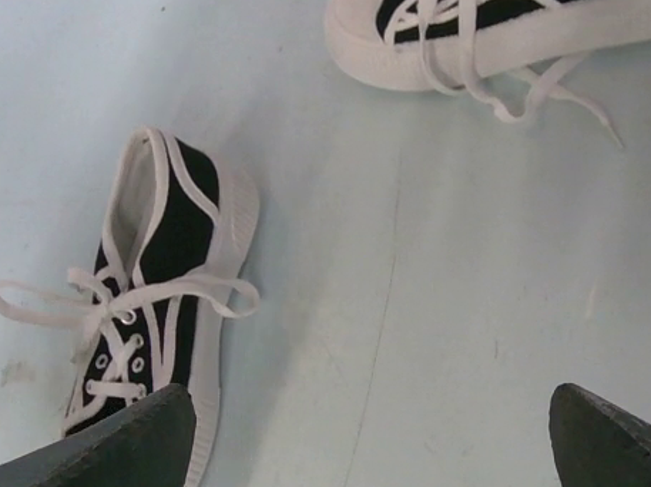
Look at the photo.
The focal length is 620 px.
Sideways, where's the shoe at (150, 312) compared to the fingertips? Roughly is fine.
Answer: left: 12 cm
